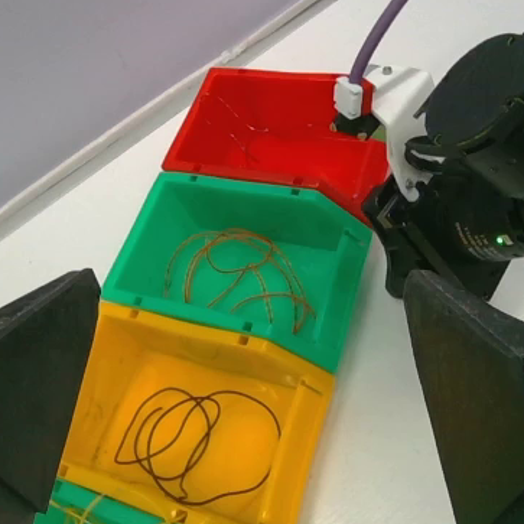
Prompt: how far to the yellow bin at (150, 361) from the fingertips
Spell it out.
Response: Thirty-four centimetres.

Prompt: How far does the hand have to reach forward to get level with the red plastic bin at (257, 124)? Spell it out.
Response: Thirty-four centimetres.

